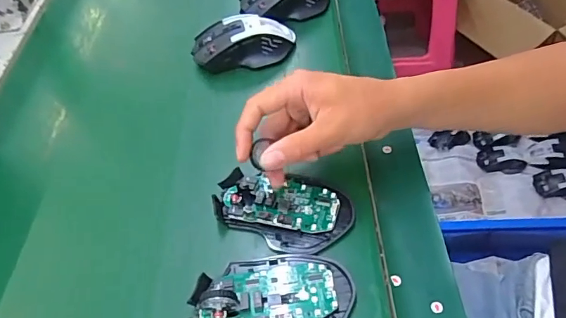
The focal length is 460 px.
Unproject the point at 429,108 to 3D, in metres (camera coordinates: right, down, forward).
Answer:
(0.122, -0.042, 0.376)

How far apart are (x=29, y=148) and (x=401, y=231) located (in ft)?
1.317

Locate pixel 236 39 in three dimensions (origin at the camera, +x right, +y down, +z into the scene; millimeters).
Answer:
(-50, -131, 509)

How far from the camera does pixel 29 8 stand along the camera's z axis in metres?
0.652

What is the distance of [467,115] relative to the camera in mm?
387

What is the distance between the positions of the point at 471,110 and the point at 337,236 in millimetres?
156

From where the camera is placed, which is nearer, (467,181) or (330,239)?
(330,239)

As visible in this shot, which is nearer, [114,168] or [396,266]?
[396,266]

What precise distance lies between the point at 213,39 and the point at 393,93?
243 millimetres

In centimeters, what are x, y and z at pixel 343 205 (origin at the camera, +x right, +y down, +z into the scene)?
(5.2, 4.0, 39.4)

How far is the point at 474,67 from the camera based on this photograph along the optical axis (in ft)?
1.310

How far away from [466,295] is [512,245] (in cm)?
54.3

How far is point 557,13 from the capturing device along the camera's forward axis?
4.979 feet

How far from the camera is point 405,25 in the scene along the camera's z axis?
1.654 metres

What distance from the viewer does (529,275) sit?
475mm

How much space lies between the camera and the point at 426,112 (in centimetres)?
37.6

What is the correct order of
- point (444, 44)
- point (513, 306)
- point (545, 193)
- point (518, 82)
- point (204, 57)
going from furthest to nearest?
point (444, 44), point (545, 193), point (204, 57), point (513, 306), point (518, 82)

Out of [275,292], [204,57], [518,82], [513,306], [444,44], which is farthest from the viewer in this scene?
[444,44]

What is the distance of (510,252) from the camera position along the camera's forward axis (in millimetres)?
927

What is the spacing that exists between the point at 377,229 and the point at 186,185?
0.272 m

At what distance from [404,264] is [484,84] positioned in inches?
6.57

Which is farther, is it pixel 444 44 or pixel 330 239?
pixel 444 44

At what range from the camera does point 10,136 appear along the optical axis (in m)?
0.515
